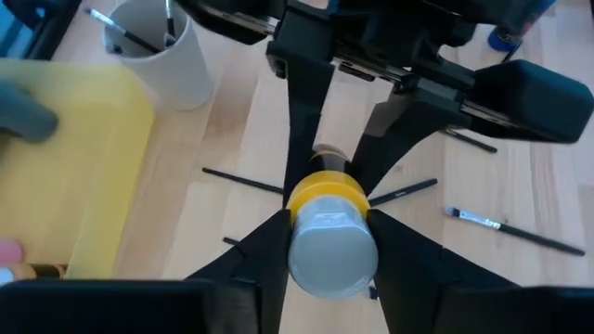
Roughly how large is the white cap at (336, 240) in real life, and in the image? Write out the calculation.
Real size ≈ 3.1 cm
Endpoints: (325, 297), (345, 199)
Size in pixels = √((345 − 325)² + (297 − 199)²) = 100 px
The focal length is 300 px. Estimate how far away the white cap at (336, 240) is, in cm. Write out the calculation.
Distance from the camera = focal length × real size ÷ size in pixels = 300 × 3.1 ÷ 100 = 9.3 cm
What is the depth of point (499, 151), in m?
0.339
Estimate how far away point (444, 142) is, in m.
0.345
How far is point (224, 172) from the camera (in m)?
0.344
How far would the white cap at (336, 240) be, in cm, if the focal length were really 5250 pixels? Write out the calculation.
Distance from the camera = focal length × real size ÷ size in pixels = 5250 × 3.1 ÷ 100 = 162.8 cm
